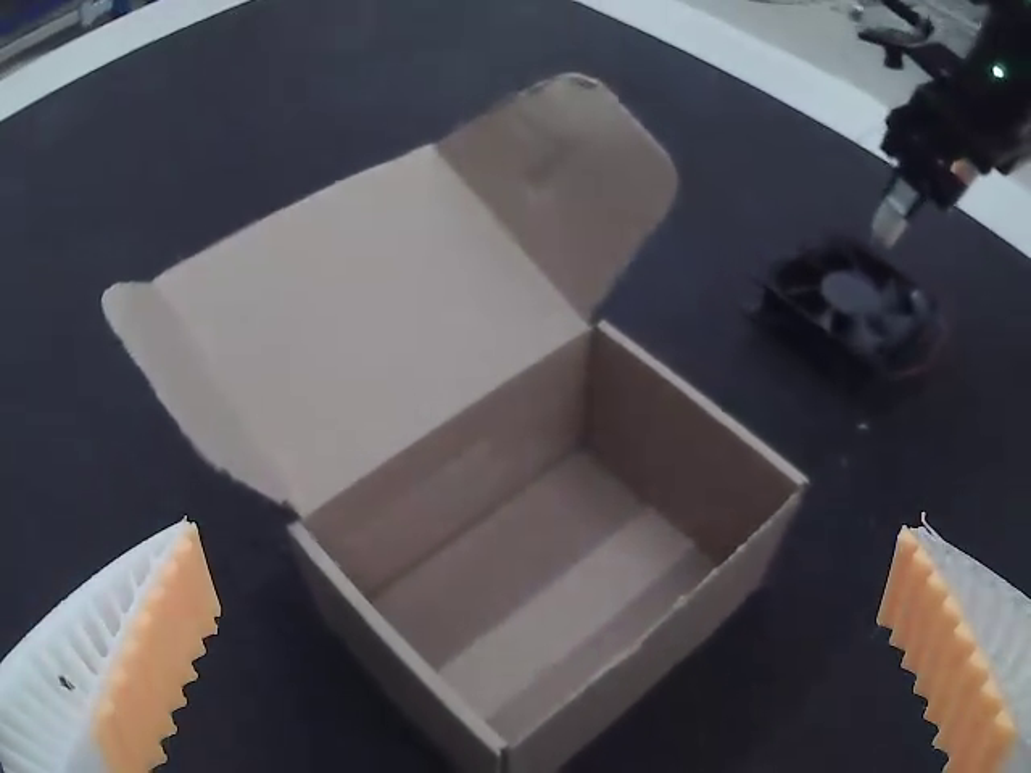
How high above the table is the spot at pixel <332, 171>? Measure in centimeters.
~0.0 centimeters
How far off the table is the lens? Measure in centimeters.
~37.8 centimeters
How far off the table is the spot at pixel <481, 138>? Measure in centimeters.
~14.8 centimeters
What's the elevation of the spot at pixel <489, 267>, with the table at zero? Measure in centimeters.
~10.8 centimeters
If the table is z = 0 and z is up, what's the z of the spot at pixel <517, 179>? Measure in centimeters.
~13.8 centimeters
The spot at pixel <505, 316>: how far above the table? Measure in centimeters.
~9.8 centimeters
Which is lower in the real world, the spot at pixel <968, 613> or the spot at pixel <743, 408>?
the spot at pixel <743, 408>
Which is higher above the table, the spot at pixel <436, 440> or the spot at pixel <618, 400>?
the spot at pixel <436, 440>
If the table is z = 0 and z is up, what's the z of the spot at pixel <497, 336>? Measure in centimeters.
~9.5 centimeters
